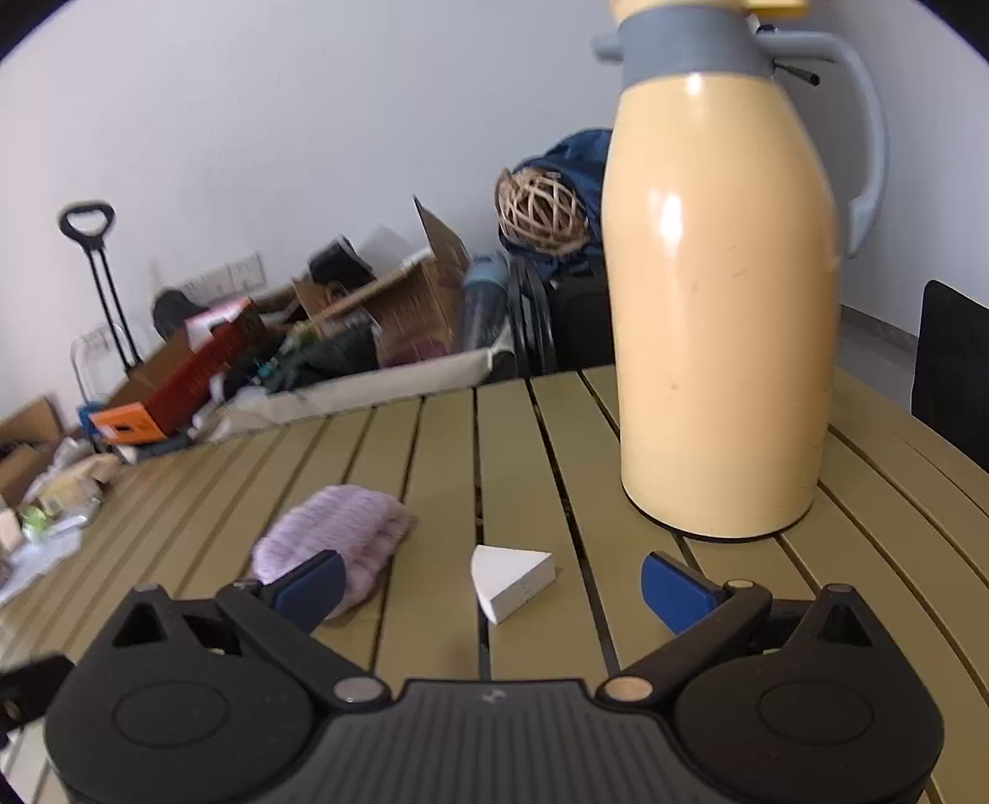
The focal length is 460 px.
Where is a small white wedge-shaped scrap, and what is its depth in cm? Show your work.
Location: (512, 580)
Opposite edges: (508, 617), (515, 549)
Span in the image = sqrt((515 - 508)**2 + (617 - 549)**2) = 68 px
Real span ~ 3.6 cm
Depth = focal length * real span / span in the image = 460 * 3.6 / 68 = 24.4 cm
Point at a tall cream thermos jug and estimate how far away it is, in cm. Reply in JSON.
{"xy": [721, 297], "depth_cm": 18.0}
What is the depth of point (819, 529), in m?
0.225
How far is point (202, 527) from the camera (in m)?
0.358
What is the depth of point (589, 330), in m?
0.648
